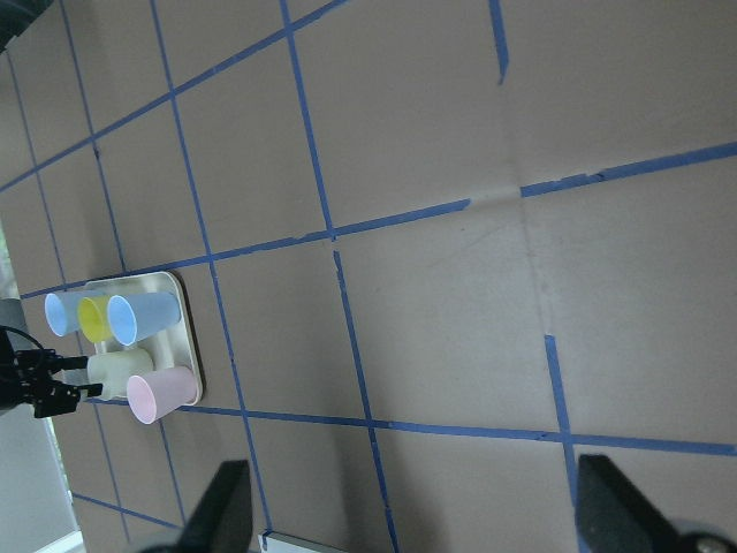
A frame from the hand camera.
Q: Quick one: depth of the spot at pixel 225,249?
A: 76.5 cm
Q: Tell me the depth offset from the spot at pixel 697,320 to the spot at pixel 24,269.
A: 73.7 cm
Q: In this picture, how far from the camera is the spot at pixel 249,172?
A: 70.7 cm
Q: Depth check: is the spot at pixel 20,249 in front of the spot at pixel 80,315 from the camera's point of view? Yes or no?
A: no
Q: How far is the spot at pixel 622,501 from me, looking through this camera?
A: 11.9 cm
